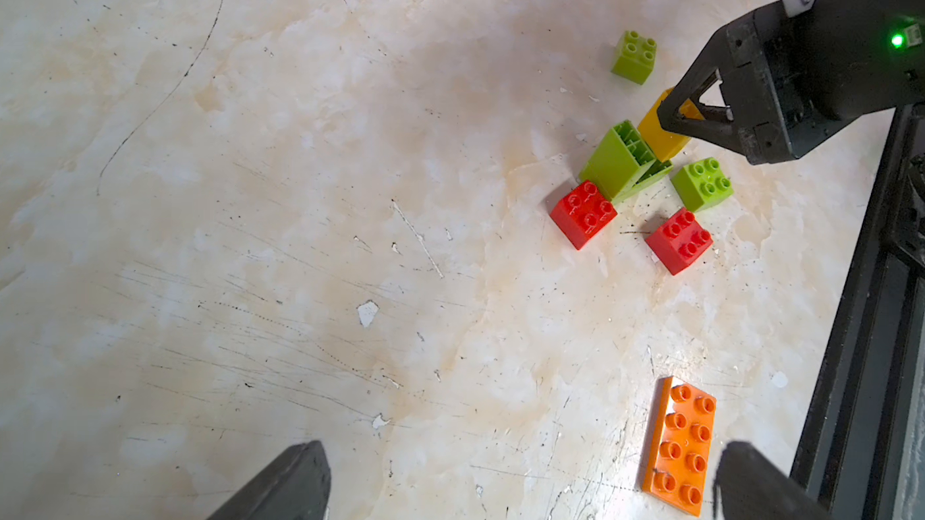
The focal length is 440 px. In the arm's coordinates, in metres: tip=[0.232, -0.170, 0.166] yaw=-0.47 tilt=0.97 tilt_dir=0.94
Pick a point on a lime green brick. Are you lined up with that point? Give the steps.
Lime green brick: pixel (621, 160)
Spot straight below the gripper: (447, 469)
Gap right in the picture ≈ 0.101 m
Gap up in the picture ≈ 0.169 m
Picture right, in the arm's axes = (cos(yaw), sin(yaw)) = (cos(-0.47), sin(-0.47)) = (0.892, -0.453)
Picture up, in the arm's axes = (-sin(yaw), cos(yaw)) = (0.453, 0.892)
Move = gap right × picture right + gap up × picture up = 0.101 × (0.892, -0.453) + 0.169 × (0.453, 0.892) = (0.167, 0.105) m
New position = tip + move = (0.232, -0.170) + (0.167, 0.105) = (0.399, -0.065) m
Length of the move = √(0.167² + 0.105²) = 0.197 m
Lined up (within 0.02 m)? 0.197 ≥ 0.02, so no
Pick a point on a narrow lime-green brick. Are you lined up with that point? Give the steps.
Narrow lime-green brick: pixel (700, 182)
Spot straight below the gripper: (447, 469)
Gap right in the picture ≈ 0.176 m
Gap up in the picture ≈ 0.178 m
Picture right, in the arm's axes = (cos(yaw), sin(yaw)) = (cos(-0.47), sin(-0.47)) = (0.892, -0.453)
Picture up, in the arm's axes = (-sin(yaw), cos(yaw)) = (0.453, 0.892)
Move = gap right × picture right + gap up × picture up = 0.176 × (0.892, -0.453) + 0.178 × (0.453, 0.892) = (0.238, 0.079) m
New position = tip + move = (0.232, -0.170) + (0.238, 0.079) = (0.470, -0.091) m
Length of the move = √(0.238² + 0.079²) = 0.251 m
Lined up (within 0.02 m)? 0.251 ≥ 0.02, so no
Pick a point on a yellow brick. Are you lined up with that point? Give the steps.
Yellow brick: pixel (665, 144)
Spot straight below the gripper: (447, 469)
Gap right in the picture ≈ 0.137 m
Gap up in the picture ≈ 0.189 m
Picture right, in the arm's axes = (cos(yaw), sin(yaw)) = (cos(-0.47), sin(-0.47)) = (0.892, -0.453)
Picture up, in the arm's axes = (-sin(yaw), cos(yaw)) = (0.453, 0.892)
Move = gap right × picture right + gap up × picture up = 0.137 × (0.892, -0.453) + 0.189 × (0.453, 0.892) = (0.208, 0.107) m
New position = tip + move = (0.232, -0.170) + (0.208, 0.107) = (0.440, -0.063) m
Length of the move = √(0.208² + 0.107²) = 0.234 m
Lined up (within 0.02 m)? 0.234 ≥ 0.02, so no
